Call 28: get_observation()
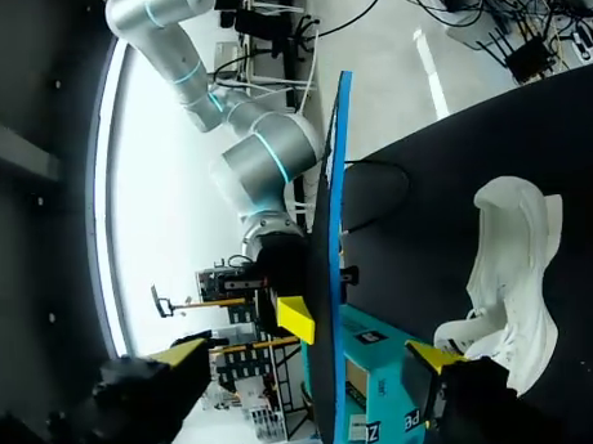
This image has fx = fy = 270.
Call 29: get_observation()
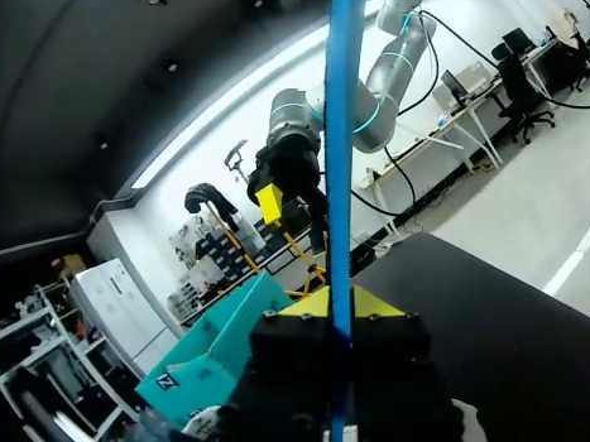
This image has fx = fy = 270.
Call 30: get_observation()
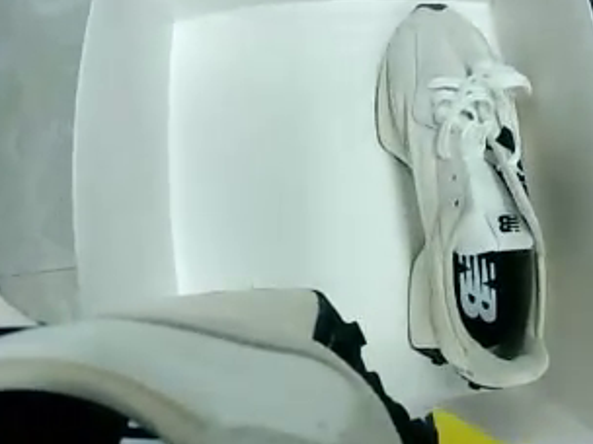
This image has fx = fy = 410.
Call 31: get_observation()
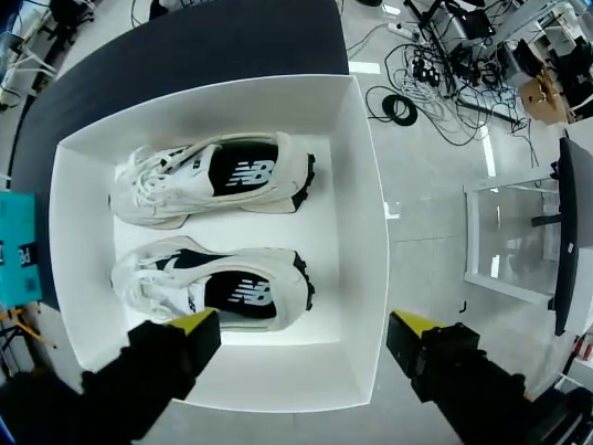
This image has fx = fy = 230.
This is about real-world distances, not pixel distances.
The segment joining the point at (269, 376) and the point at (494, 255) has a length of 1.5 m.
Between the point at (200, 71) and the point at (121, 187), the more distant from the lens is the point at (200, 71).
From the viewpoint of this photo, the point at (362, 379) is 0.2 m away.
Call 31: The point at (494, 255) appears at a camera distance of 1.0 m.
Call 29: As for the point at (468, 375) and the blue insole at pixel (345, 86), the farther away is the point at (468, 375).
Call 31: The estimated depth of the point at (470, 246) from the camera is 1.0 m.
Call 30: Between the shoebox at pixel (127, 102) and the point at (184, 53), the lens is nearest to the shoebox at pixel (127, 102).
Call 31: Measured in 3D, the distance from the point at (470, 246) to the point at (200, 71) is 1.4 m.
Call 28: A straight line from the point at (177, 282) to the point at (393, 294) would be 2.9 m long.
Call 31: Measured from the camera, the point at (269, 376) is 0.2 m away.
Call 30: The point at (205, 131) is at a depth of 0.3 m.
